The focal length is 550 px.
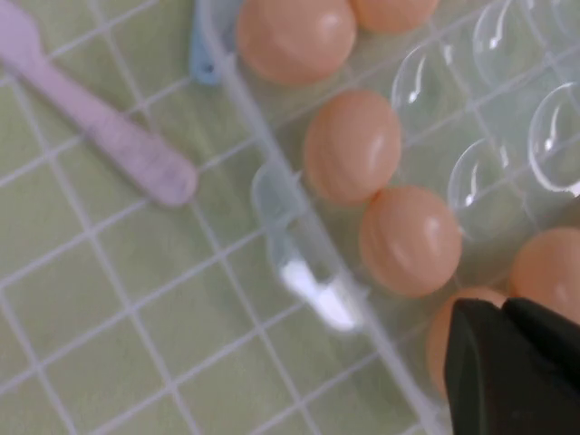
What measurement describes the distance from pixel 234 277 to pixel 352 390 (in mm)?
81

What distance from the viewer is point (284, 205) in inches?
11.05

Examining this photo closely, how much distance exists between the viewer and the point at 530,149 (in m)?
0.29

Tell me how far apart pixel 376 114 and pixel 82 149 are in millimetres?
147

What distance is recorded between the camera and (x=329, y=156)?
24.7 cm

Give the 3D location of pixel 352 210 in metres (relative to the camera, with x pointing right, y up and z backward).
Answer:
(0.031, 0.006, -0.282)

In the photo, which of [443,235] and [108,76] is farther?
[108,76]

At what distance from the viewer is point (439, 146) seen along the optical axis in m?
0.29

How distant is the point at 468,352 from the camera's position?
0.10 meters

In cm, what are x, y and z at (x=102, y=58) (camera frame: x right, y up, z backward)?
(-9.6, 8.3, -28.2)

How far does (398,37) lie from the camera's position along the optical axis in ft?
0.94

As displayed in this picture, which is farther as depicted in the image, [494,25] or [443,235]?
[494,25]

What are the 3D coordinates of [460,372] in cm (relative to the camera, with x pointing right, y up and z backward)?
(3.3, -3.0, -11.0)

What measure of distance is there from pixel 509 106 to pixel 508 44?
3.3 cm

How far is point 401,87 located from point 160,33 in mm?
126

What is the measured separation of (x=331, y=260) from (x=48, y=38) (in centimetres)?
18.1

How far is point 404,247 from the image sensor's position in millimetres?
245

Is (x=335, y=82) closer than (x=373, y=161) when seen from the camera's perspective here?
No

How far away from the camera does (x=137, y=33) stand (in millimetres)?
283

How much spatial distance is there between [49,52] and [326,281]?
0.594 ft

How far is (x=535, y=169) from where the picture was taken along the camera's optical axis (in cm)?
28.8
